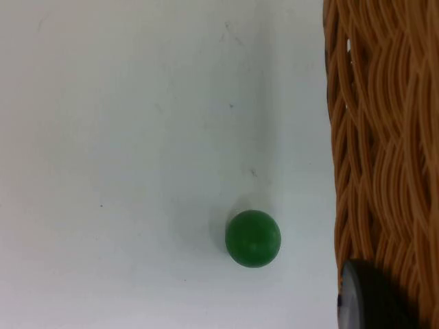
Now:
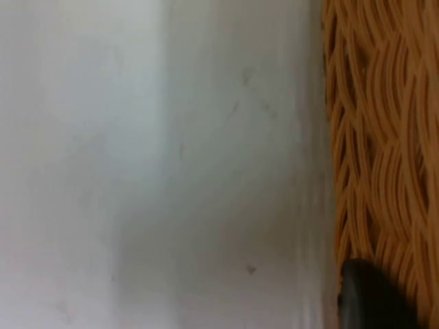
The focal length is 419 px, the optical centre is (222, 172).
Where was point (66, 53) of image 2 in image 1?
[155, 13]
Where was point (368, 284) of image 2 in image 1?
on the gripper
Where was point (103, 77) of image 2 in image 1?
[169, 23]
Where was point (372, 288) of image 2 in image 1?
on the gripper
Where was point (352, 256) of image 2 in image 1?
on the gripper
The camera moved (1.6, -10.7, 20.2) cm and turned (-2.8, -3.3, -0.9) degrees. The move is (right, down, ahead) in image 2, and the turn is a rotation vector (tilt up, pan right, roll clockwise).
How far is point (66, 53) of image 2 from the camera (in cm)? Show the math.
Same point in image 1: (155, 13)
Lens distortion: small
Corrected for the turn = (155, 13) rotated by (2.8, 3.3, 0.9) degrees = (181, -10)
Parallax in x = 181 - 66 = 115 px
Pixels from centre = 181 - 222 = -41 px
Depth = (focal length * move right - pixels from centre * move ahead) / parallax = (419 * 1.6 - (-41) * 20.2) / 115 = (670.4 - (-828.2)) / 115 = 1498.6 / 115 = 13.0 cm
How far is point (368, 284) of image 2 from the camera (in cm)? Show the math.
Same point in image 1: it moves with the camera, so can't triangulate
Estimated depth ~ 11.6 cm
